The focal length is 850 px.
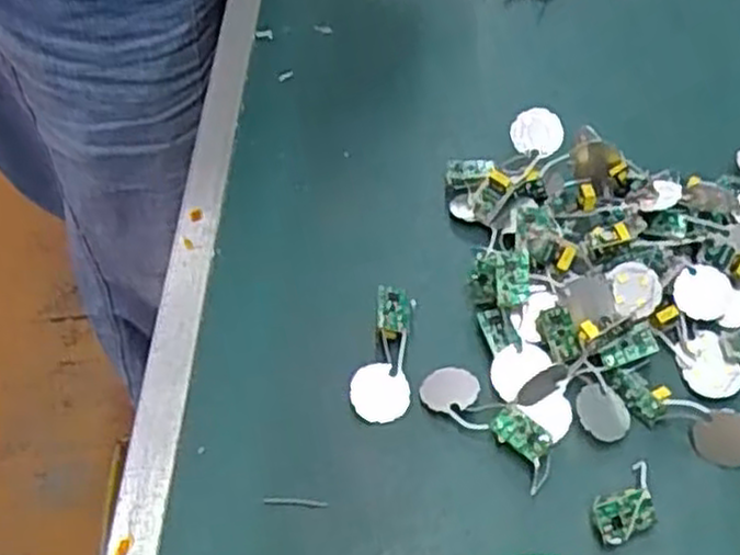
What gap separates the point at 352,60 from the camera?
0.513 meters

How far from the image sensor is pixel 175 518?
1.107ft

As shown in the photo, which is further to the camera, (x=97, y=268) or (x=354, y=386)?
(x=97, y=268)

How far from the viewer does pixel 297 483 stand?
34.7cm

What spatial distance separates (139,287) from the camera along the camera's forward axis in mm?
790

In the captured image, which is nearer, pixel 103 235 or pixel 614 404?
pixel 614 404

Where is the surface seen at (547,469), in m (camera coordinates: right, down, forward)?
(0.072, 0.078, 0.342)

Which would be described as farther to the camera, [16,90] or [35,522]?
[35,522]

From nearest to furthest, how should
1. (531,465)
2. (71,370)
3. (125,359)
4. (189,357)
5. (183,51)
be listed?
(531,465)
(189,357)
(183,51)
(125,359)
(71,370)

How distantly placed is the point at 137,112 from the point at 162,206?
3.72 inches

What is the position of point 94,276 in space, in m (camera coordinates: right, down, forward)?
(-0.256, 0.000, 0.802)

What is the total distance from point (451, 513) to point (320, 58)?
29.3 centimetres

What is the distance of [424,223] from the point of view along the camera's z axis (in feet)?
1.410

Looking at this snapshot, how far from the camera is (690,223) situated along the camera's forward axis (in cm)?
40.6

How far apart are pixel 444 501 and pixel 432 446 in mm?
24

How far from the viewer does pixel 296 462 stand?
1.160 feet

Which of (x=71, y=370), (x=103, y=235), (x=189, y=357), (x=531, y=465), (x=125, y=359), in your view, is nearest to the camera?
(x=531, y=465)

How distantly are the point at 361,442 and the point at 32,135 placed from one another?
1.369 ft

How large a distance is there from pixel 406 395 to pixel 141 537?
12.1 centimetres

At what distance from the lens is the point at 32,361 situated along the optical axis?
1276mm

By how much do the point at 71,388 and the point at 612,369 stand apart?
100.7cm

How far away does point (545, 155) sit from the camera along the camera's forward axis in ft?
1.375

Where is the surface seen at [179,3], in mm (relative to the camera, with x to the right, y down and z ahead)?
(-126, -181, 567)
